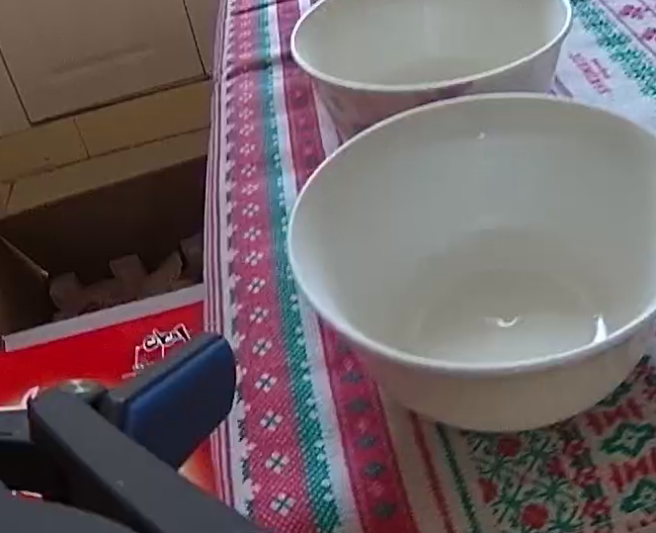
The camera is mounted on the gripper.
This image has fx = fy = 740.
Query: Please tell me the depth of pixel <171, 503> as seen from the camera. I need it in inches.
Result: 3.0 inches.
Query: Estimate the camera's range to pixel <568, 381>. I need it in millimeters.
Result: 155 millimeters.
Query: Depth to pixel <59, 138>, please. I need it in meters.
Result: 1.388 meters.
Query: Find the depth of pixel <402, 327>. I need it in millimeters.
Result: 214 millimeters.
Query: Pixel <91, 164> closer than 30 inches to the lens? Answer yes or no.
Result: No.
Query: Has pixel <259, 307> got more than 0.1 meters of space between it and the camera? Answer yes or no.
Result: Yes.
